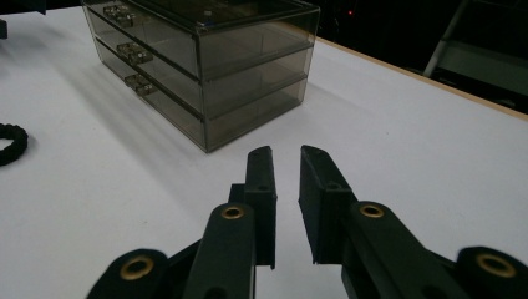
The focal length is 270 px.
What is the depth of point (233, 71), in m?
0.207
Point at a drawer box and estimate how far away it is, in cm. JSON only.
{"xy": [206, 69], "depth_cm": 18.7}
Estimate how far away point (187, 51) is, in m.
0.187
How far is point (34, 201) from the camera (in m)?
0.189
